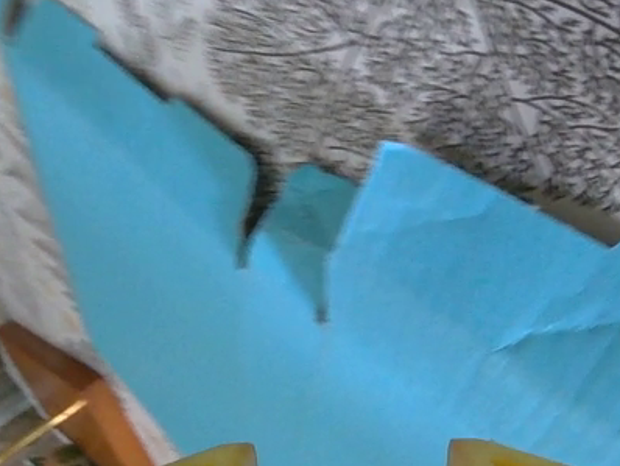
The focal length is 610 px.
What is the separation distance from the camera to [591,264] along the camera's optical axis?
96 mm

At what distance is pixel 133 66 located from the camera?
187mm

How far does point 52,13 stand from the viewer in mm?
203

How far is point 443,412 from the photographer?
13.3cm

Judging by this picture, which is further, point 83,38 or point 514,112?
point 83,38

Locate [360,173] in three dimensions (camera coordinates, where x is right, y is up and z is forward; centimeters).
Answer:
(1.2, 1.3, 13.7)

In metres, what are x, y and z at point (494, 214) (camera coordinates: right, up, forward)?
(0.031, 0.003, 0.101)

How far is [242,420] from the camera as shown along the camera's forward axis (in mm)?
232

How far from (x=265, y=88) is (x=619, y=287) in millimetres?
91

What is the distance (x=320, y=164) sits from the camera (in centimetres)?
14.7

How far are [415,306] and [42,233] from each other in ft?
0.954

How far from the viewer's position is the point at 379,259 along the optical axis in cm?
11.8

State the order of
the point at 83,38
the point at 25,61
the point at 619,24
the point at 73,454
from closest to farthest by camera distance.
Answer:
1. the point at 619,24
2. the point at 83,38
3. the point at 25,61
4. the point at 73,454

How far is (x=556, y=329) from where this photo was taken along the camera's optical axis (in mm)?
101

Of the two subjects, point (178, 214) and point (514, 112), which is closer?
point (514, 112)

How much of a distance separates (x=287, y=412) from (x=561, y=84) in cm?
13.9

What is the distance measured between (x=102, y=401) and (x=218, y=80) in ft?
1.102

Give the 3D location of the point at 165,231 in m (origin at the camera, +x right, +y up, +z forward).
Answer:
(-0.045, 0.000, 0.193)

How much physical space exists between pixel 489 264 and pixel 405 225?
1.7 cm

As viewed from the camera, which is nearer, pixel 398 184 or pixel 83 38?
pixel 398 184

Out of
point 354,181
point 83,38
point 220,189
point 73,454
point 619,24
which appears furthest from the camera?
point 73,454

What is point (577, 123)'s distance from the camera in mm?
95
